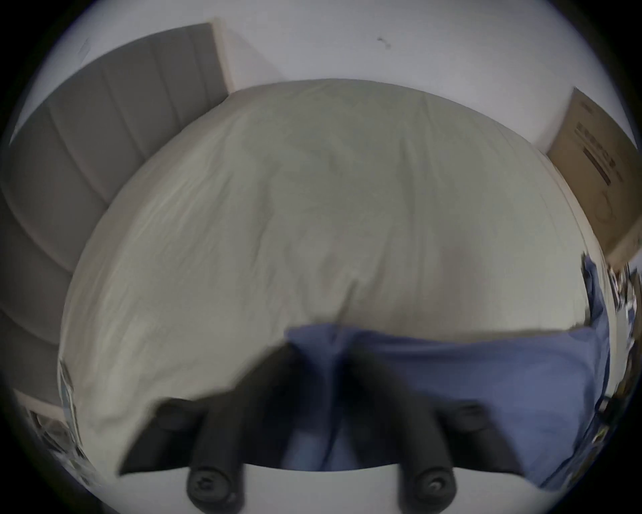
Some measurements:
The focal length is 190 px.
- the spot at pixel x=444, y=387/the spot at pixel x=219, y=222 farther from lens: the spot at pixel x=219, y=222
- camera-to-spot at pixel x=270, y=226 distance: 15.6 cm
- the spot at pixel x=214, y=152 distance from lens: 23.5 cm
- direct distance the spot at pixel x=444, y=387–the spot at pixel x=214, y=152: 38.2 cm
